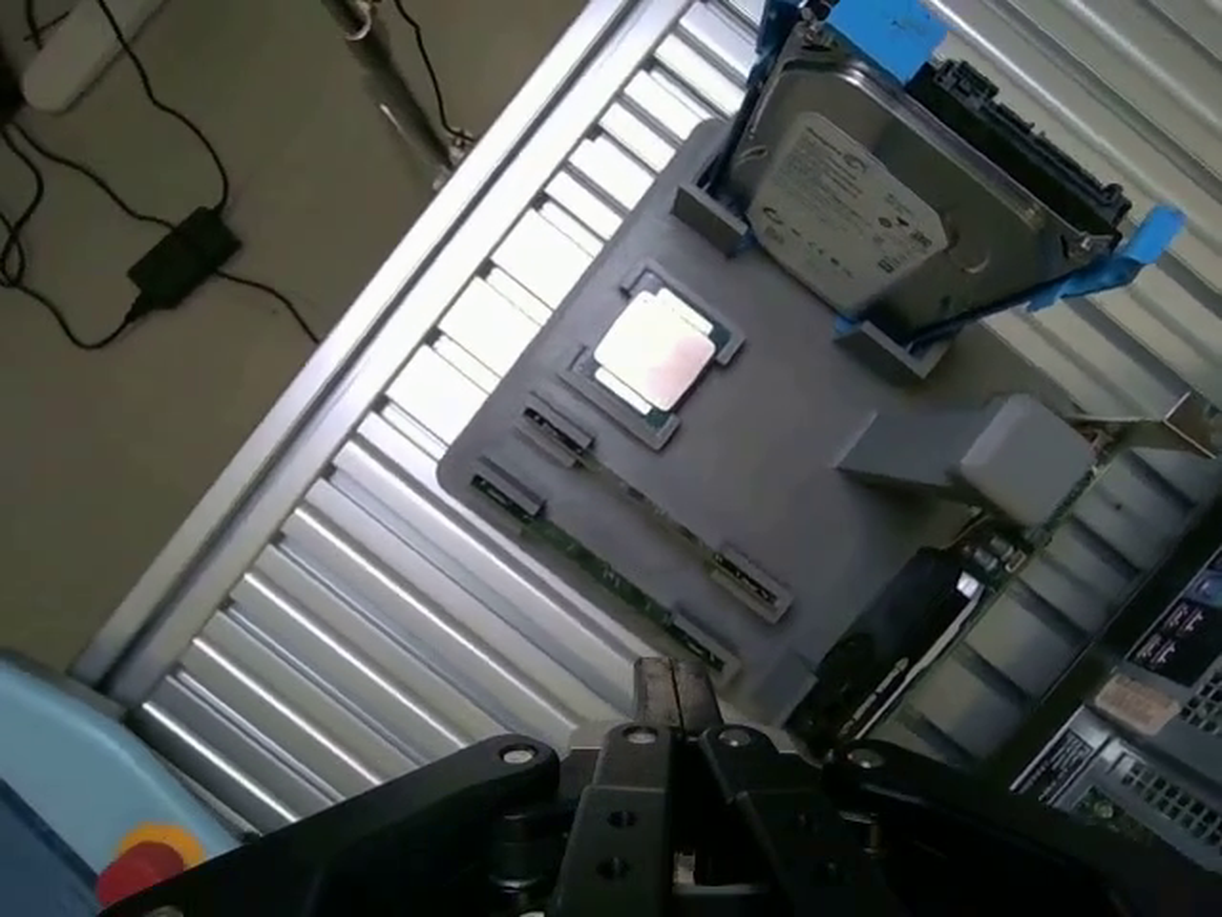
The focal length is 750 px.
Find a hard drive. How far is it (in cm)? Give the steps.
Position in the image: (888, 182)
Edges: (768, 79), (1027, 290)
Size in pixels = √((1027 - 768)² + (290 - 79)²) = 334 px
Real size ≈ 9.8 cm
Distance from the camera = focal length × real size / size in pixels = 750 × 9.8 / 334 = 22.0 cm
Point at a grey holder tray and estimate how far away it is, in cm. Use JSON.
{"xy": [802, 478], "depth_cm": 33.8}
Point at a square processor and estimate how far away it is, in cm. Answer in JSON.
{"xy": [659, 354], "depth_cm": 32.4}
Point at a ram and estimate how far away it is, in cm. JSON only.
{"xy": [627, 551], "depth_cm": 34.1}
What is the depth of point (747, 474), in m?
0.338
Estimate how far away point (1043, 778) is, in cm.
33.4
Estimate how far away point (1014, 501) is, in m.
0.202
